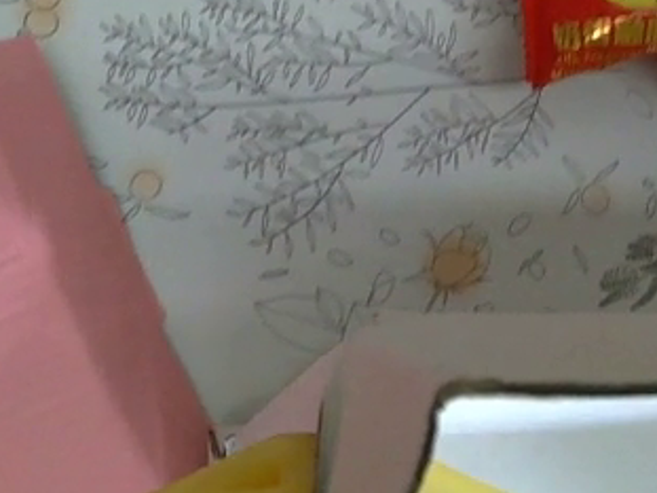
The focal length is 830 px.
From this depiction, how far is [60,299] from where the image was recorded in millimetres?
195

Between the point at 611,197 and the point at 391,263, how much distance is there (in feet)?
0.23

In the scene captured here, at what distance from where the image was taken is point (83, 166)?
0.687ft

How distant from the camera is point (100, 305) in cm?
20.4

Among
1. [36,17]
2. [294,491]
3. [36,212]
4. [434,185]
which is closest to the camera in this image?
[294,491]

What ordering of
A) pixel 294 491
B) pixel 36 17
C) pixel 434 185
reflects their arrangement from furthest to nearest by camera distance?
1. pixel 434 185
2. pixel 36 17
3. pixel 294 491

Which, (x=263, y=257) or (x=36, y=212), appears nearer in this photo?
(x=36, y=212)

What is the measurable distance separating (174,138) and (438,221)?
0.258 ft

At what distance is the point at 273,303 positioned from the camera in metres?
0.23

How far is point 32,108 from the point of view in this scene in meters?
0.20

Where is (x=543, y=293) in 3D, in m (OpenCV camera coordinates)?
(0.063, 0.013, 0.246)

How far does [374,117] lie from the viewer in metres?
0.23

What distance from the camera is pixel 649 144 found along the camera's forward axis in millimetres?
253

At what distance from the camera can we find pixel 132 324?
21.2 centimetres

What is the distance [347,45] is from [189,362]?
0.325 feet

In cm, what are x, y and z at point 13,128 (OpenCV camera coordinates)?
(-7.5, -2.8, 19.2)

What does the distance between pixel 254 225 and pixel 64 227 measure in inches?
2.07

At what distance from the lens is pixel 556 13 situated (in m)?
0.22

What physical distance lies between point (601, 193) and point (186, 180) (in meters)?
0.12

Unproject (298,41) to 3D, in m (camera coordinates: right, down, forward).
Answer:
(-0.008, -0.058, 0.231)

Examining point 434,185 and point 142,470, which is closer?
point 142,470

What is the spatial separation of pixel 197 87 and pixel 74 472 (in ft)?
0.34

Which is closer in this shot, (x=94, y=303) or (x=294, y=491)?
(x=294, y=491)
